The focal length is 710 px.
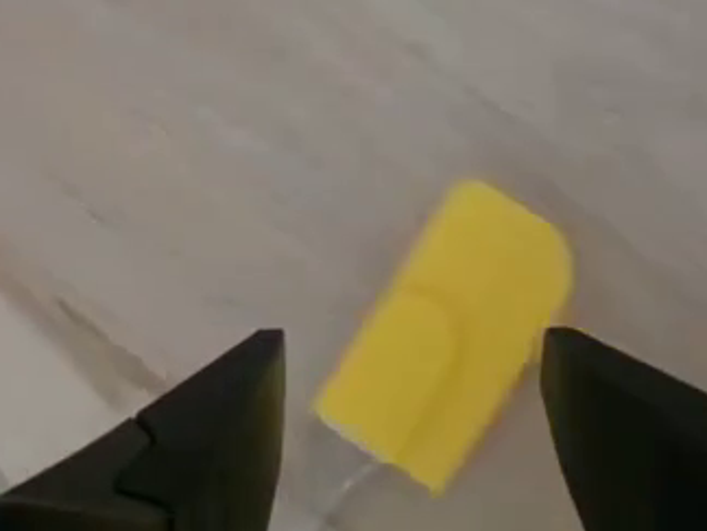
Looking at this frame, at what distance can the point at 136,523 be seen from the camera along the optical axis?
0.051m

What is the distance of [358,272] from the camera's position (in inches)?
6.09

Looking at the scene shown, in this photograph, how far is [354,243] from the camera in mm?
154

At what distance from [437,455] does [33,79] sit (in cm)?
12.9

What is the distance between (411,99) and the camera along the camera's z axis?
0.486 ft

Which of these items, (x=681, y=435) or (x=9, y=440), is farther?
(x=9, y=440)

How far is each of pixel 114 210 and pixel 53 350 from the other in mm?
39

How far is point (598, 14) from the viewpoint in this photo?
138 millimetres

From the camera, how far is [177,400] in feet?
0.257

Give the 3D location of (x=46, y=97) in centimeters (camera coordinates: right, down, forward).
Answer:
(-7.5, -4.1, 16.8)

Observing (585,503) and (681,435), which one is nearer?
(681,435)

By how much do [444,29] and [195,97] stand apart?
58 millimetres

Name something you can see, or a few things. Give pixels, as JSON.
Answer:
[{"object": "clear handle", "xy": [319, 514]}]

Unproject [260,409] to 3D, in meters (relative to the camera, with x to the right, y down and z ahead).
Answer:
(-0.011, 0.017, 0.085)

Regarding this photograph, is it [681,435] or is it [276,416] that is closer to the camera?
[681,435]

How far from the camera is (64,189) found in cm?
16.9

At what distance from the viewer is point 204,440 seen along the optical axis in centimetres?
6.9

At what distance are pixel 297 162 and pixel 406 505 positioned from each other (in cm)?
7.9
